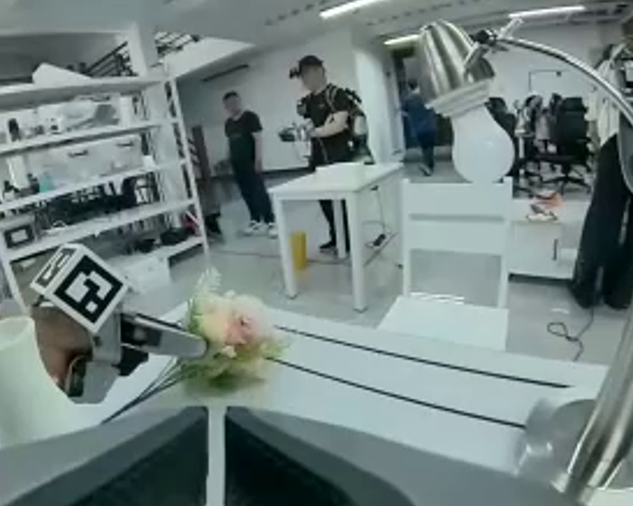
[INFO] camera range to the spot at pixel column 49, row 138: 211 centimetres.
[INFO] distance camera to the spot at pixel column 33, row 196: 208 centimetres.
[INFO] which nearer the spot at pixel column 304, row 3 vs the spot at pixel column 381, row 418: The spot at pixel column 381, row 418.
